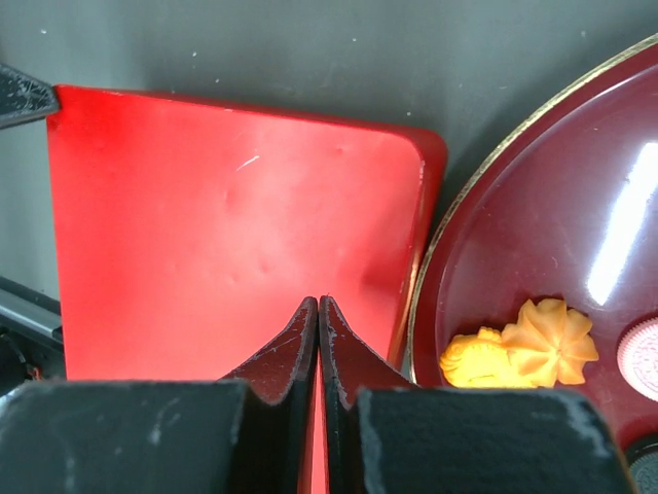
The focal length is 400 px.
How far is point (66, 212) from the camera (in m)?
0.220
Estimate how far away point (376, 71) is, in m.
0.202
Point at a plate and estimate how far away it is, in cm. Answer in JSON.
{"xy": [553, 218], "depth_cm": 18.9}
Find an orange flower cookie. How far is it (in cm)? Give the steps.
Pixel: (549, 345)
Opposite edges: (527, 378), (575, 311)
Span in the image = sqrt((575 - 527)^2 + (378 - 311)^2) = 82 px
True span ≈ 4.0 cm
Distance from the camera = focal length * true span / span in the image = 400 * 4.0 / 82 = 19.5 cm
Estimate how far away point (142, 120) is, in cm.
18.4
